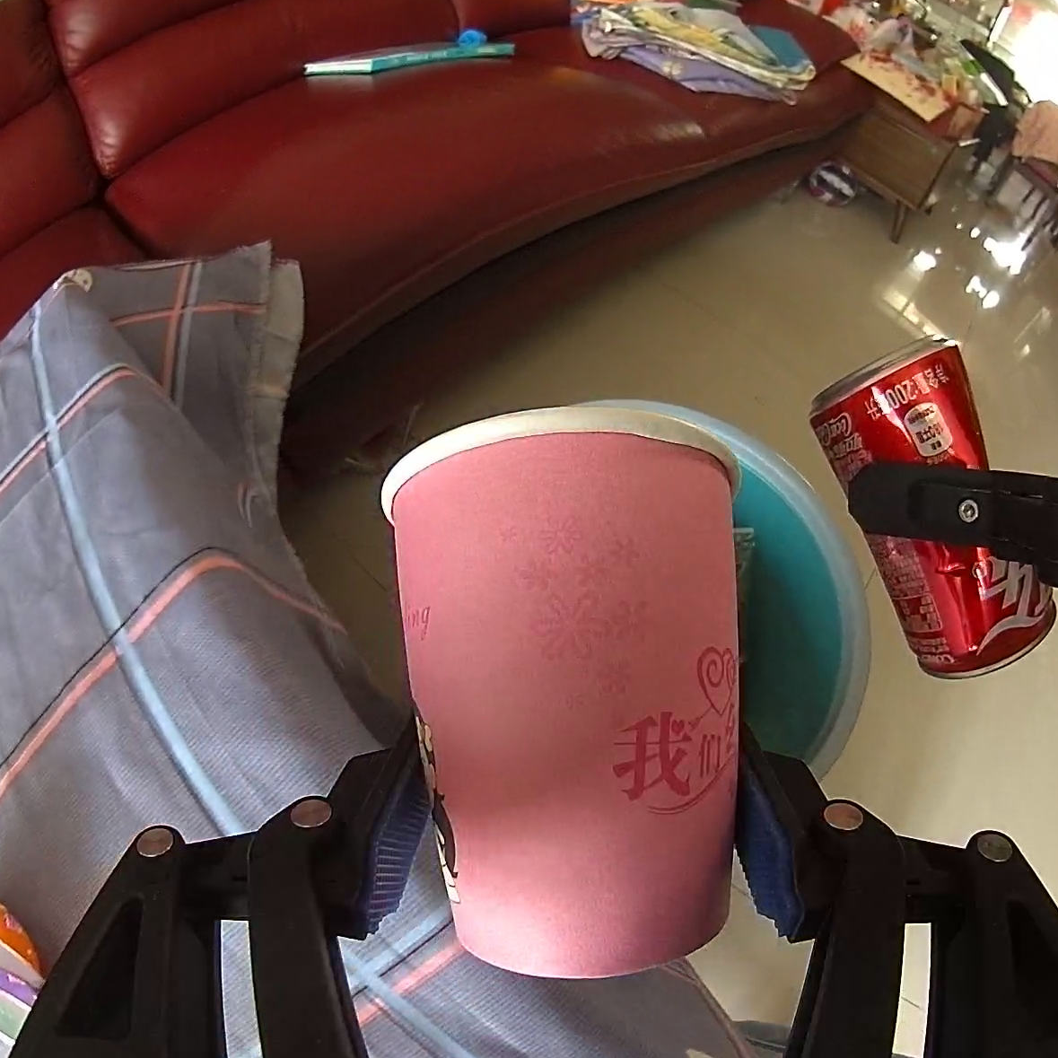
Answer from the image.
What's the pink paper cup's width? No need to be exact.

~6 centimetres

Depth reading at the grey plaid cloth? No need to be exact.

~16 centimetres

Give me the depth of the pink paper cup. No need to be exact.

~8 centimetres

